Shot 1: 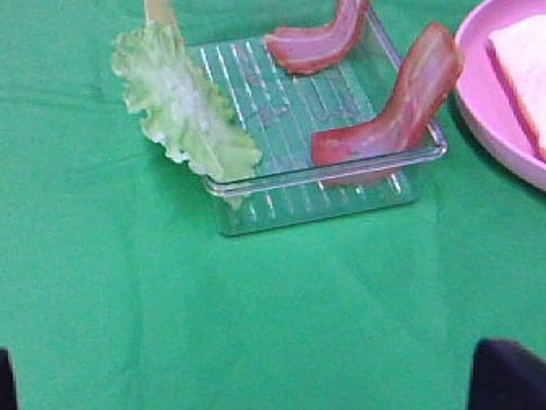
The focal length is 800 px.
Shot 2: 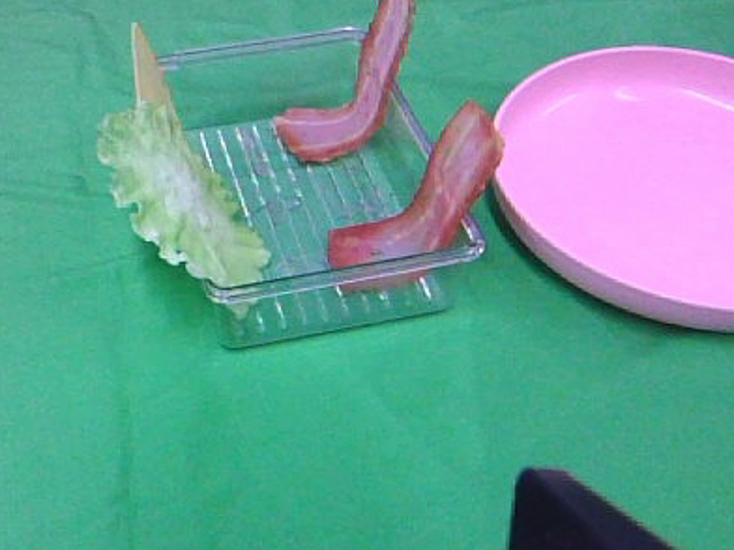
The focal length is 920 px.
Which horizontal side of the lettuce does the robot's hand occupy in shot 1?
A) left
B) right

B) right

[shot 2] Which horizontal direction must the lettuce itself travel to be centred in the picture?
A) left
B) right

B) right

